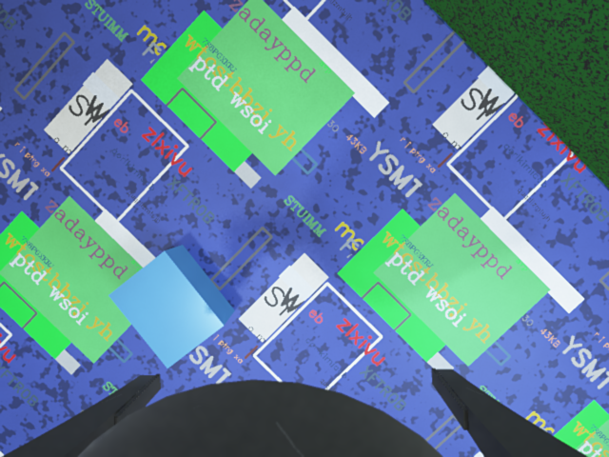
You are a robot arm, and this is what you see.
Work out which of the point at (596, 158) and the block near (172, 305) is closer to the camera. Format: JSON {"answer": "block near (172, 305)"}
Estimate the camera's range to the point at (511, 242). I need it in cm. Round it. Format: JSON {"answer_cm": 22}
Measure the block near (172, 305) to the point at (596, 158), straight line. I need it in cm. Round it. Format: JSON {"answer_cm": 82}
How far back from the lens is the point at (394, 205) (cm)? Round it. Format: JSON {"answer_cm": 22}
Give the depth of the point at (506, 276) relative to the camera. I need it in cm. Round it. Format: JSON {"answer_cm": 22}
